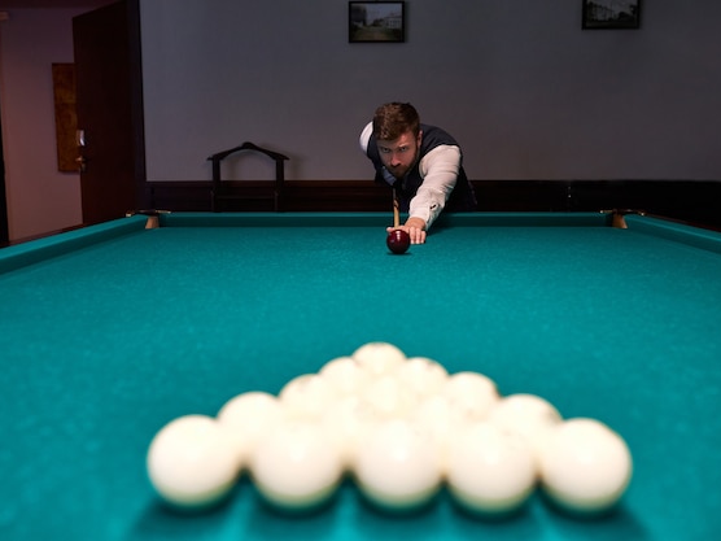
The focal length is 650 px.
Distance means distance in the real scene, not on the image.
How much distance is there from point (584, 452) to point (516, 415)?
3.5 inches

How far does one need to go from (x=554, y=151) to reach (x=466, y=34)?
1021 millimetres

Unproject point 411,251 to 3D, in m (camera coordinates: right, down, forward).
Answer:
(0.16, -0.06, 2.06)

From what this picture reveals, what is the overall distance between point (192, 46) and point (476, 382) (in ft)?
14.3

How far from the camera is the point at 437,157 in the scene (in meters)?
2.82

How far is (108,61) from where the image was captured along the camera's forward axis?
495cm

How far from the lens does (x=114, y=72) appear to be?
16.3ft

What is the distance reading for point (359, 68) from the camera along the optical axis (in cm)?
451

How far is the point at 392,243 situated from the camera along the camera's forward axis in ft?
6.44

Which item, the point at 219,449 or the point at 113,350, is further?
the point at 113,350

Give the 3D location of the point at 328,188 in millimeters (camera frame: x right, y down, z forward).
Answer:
(-227, -583, 4635)

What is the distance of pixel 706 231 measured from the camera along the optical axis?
2136 millimetres

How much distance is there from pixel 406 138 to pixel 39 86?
5509 millimetres

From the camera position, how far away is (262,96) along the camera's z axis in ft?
15.0

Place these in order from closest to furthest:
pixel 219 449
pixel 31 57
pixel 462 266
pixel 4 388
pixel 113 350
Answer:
pixel 219 449 < pixel 4 388 < pixel 113 350 < pixel 462 266 < pixel 31 57

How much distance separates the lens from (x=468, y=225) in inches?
106

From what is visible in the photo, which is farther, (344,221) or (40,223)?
(40,223)

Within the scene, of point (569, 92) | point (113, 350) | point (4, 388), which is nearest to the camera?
point (4, 388)

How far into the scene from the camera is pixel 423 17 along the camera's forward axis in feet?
14.7

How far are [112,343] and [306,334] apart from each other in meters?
0.32

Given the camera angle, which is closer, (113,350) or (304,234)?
(113,350)

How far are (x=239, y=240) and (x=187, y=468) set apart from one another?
180 cm

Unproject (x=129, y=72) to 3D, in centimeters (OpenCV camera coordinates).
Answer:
(-174, -149, 487)
